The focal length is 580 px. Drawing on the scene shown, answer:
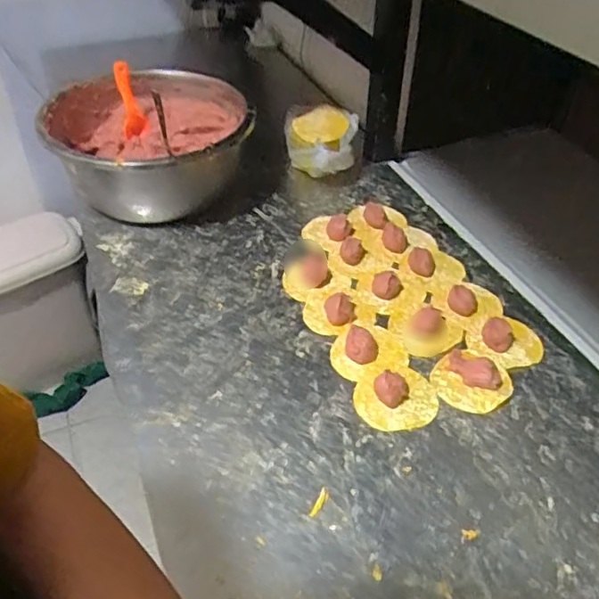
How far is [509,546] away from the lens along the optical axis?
48.9 cm

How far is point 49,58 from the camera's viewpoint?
121.7 centimetres

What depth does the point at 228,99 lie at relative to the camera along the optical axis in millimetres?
876

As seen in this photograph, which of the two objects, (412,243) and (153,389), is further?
(412,243)

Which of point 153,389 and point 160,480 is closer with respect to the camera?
point 160,480

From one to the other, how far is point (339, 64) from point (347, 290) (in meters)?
0.575

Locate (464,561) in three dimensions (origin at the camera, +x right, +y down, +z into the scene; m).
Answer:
(0.136, 0.216, 0.479)

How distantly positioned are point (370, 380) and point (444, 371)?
0.080 m

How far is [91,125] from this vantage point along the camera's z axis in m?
0.897

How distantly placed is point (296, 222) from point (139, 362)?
31.4 cm

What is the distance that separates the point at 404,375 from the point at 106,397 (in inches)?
12.26

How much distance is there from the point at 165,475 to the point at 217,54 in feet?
3.886

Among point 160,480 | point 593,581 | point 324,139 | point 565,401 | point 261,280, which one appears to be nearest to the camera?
point 593,581

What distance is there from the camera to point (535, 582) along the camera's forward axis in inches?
18.31

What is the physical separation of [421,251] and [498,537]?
37.5 centimetres

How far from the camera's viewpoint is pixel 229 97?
34.41 inches

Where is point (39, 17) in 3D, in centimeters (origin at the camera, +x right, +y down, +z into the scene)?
(-52.3, -56.7, 116.8)

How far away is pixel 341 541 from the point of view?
0.493 m

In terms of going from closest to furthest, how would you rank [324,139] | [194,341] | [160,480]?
[160,480], [194,341], [324,139]

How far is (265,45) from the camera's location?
131.6 centimetres

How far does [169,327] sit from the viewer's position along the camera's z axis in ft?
2.215

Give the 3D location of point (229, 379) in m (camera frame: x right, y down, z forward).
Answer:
(-0.074, 0.085, 0.618)
